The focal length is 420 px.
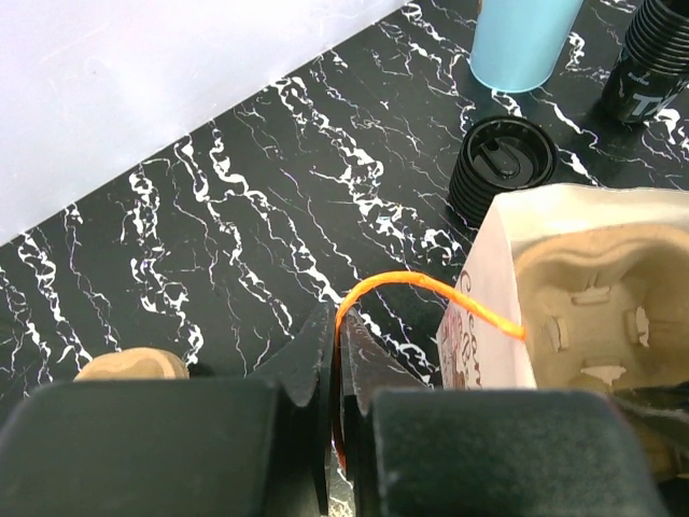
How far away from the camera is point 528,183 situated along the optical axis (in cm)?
40.5

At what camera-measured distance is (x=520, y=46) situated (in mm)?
470

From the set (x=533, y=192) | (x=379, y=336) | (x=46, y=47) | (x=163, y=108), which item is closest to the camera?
(x=379, y=336)

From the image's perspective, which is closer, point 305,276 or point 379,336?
point 379,336

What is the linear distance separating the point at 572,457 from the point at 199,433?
3.0 cm

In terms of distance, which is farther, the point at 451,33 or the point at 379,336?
the point at 451,33

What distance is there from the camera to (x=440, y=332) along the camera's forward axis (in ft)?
1.302

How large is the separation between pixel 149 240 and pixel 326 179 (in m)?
0.232

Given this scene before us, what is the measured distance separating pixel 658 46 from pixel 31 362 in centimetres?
73.3

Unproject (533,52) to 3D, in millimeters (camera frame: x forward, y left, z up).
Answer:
(475, -214, 240)

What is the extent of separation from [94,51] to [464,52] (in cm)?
44.5

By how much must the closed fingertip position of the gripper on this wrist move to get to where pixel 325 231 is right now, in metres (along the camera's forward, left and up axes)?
(0.343, 0.022, 0.056)

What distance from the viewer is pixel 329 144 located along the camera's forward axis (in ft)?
1.755

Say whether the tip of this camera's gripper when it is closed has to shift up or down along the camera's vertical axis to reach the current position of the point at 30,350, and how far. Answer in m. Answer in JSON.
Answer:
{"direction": "down", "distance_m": 0.083}

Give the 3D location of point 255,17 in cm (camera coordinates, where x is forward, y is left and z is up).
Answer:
(49.6, 10.8, 29.1)

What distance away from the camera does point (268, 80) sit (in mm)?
578

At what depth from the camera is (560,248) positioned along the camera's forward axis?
208 millimetres

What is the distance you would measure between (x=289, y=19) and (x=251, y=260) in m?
0.306

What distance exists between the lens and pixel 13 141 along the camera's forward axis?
44.8 cm

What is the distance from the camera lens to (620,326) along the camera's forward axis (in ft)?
0.770

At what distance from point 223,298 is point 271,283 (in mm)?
58

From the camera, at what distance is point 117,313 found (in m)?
0.486

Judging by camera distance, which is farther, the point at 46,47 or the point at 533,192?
the point at 46,47

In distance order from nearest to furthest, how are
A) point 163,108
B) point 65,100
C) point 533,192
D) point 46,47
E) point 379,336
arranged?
point 379,336 < point 533,192 < point 46,47 < point 65,100 < point 163,108

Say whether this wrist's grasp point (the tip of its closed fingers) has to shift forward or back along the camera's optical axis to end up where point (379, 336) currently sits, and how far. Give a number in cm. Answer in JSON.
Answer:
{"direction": "back", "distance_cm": 4.0}

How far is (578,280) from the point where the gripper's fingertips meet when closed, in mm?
148

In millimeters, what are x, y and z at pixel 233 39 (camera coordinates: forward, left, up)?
(500, 136, 268)
